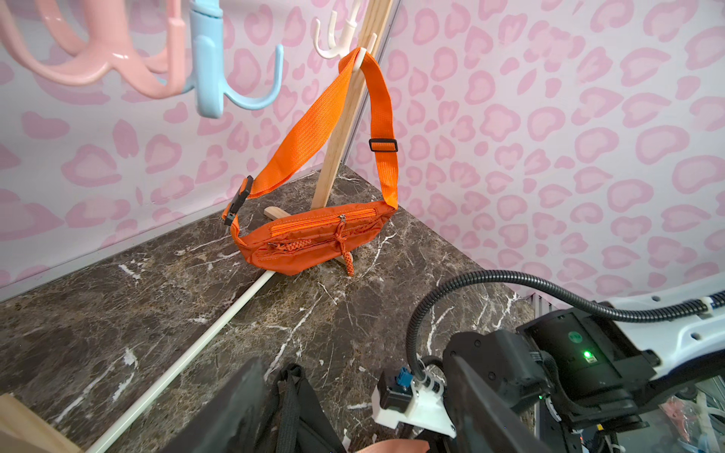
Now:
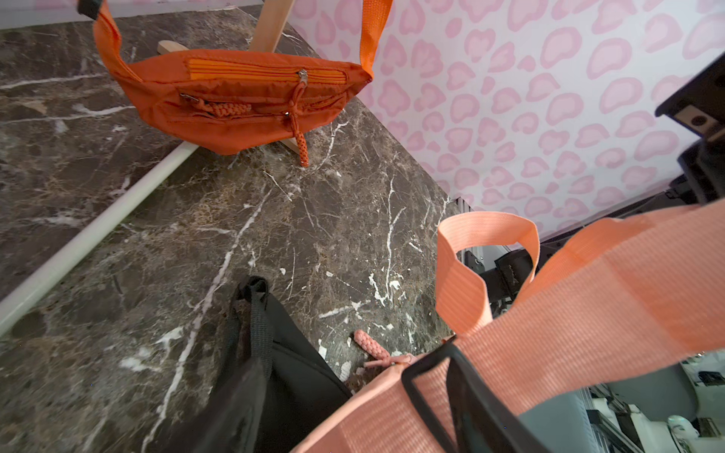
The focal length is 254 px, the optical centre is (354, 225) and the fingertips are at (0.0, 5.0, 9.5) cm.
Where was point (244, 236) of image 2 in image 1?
[296, 332]
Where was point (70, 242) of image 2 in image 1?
[204, 333]
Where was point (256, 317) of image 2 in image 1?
[288, 396]
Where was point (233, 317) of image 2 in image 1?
[275, 393]
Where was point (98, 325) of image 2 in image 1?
[203, 386]
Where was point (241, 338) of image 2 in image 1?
[278, 411]
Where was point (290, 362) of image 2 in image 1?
[311, 440]
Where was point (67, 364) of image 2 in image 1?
[184, 408]
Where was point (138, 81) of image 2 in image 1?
[245, 245]
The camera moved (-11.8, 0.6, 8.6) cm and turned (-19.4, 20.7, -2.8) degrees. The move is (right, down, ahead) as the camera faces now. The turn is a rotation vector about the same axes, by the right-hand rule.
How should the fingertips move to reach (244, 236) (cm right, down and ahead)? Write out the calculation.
Match in image 1: (296, 332)
Lens distortion: small
Without the rotation = (296, 332) rotated by (19.4, -20.7, 2.8) degrees = (191, 243)
Shift in x = 191 - 244 = -53 px
Pixels from centre = 191 - 354 = -163 px
Depth = (focal length · move right - pixels from centre · move ahead) / shift = (254 · (-11.8) - (-163) · 8.6) / (-53) = (-2997.2 - (-1401.8)) / (-53) = -1595.4 / (-53) = 30.1 cm
Right of the camera = (x - centre x) · depth / focal length = (244 - 354) · 30.1 / 254 = -13.0 cm
Down from the camera = (y - centre y) · depth / focal length = (236 - 225) · 30.1 / 254 = 1.3 cm
Offset = (right, down, depth) - fingertips = (-13.0, 1.3, 30.1) - (0.0, 5.0, 9.5) = (-13.0, -3.7, 20.6) cm
Between the fingers? no
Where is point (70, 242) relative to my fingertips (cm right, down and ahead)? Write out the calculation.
Match in image 1: (204, 333)
Lens distortion: small, but non-square pixels can throw off triangulation
Depth ≈ 19.9 cm
Right of the camera ≈ -22.4 cm
Down from the camera ≈ 1.2 cm
Offset = (right, down, depth) - fingertips = (-22.4, 1.2, 19.9) - (0.0, 5.0, 9.5) = (-22.4, -3.8, 10.4) cm
Between the fingers? no
